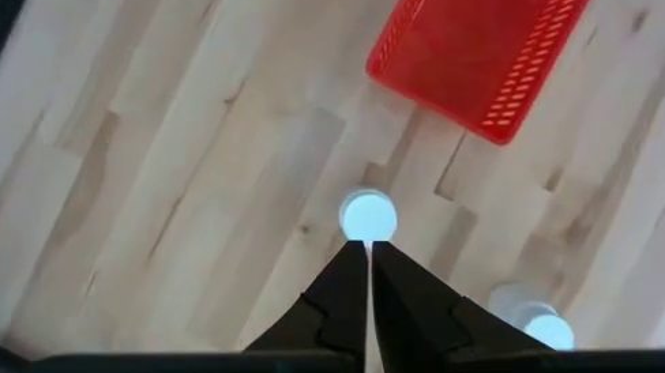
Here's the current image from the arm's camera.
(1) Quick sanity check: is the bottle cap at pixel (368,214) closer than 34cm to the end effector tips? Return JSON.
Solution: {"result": true}
